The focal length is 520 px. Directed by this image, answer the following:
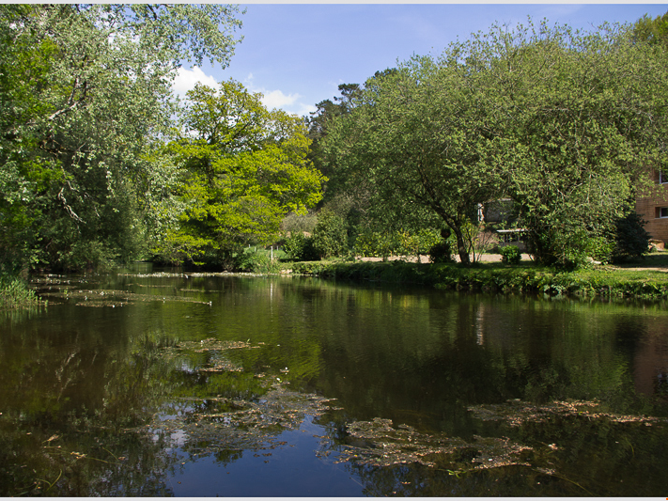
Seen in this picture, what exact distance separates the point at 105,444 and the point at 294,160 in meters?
29.9

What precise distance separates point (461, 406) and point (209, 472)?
10.3 ft

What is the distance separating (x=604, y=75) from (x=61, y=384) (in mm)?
18357

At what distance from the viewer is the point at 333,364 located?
27.5 ft

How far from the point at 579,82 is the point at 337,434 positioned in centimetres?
1659

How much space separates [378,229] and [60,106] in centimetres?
1614

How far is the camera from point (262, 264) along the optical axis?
1293 inches

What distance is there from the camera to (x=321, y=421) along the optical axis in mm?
5792

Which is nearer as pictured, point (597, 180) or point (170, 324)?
point (170, 324)

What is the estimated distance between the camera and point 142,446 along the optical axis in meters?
5.03

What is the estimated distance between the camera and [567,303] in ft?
53.7

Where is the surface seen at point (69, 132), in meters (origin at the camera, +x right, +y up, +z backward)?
(-8.03, 3.59, -15.67)

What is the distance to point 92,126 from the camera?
13.6 meters

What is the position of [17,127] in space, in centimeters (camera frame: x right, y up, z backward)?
(-732, 285, -1194)

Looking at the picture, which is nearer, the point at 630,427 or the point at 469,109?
the point at 630,427

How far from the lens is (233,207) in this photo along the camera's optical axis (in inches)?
1206

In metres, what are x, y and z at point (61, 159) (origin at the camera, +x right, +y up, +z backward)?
(-9.06, 3.03, -17.18)

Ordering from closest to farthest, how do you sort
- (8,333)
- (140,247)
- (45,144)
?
(8,333) < (45,144) < (140,247)

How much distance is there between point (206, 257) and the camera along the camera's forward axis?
34.5 metres

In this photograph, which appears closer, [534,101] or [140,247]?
[534,101]

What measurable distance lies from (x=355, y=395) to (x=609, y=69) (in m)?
16.0

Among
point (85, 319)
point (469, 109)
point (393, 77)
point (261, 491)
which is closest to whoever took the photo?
point (261, 491)

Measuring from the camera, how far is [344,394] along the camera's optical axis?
678 centimetres
